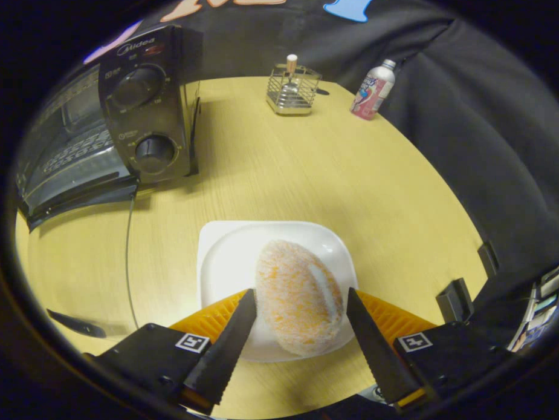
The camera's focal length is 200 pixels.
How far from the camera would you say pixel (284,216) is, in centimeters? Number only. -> 21.1
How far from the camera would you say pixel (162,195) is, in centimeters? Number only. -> 19.8
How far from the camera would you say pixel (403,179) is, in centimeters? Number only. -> 29.4
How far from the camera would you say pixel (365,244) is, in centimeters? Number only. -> 20.8
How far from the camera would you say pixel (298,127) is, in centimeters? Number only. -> 32.0
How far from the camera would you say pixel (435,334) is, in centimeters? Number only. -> 4.9
